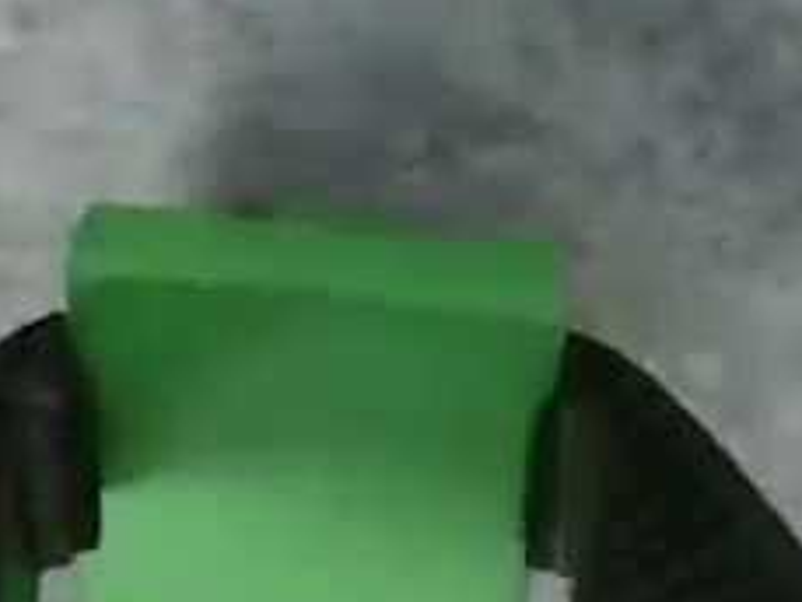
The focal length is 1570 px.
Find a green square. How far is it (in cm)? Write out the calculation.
Location: (313, 428)
Opposite edges: (96, 423), (529, 458)
Size in the image = √((529 - 96)² + (458 - 423)²) = 434 px
Actual size ≈ 3.4 cm
Distance from the camera = focal length × actual size / size in the image = 1570 × 3.4 / 434 = 12.3 cm
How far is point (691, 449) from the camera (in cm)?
11.2
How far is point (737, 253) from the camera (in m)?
0.13
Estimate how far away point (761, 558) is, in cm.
10.1
